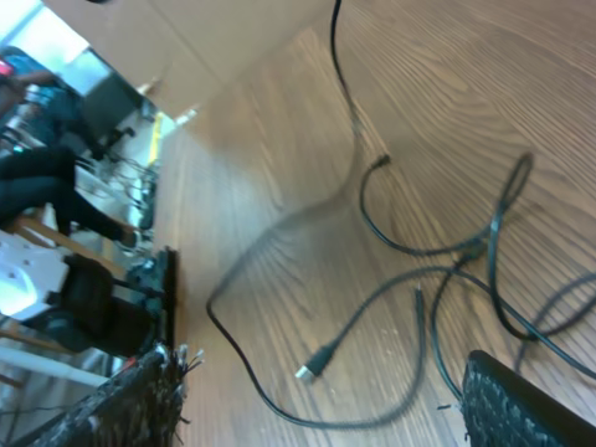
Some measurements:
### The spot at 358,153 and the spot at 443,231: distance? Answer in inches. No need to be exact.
It's about 7 inches.

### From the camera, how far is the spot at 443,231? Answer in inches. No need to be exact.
It's roughly 15 inches from the lens.

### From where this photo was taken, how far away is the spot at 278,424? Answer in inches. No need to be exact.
About 15 inches from the camera.

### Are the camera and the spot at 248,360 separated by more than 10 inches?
Yes.

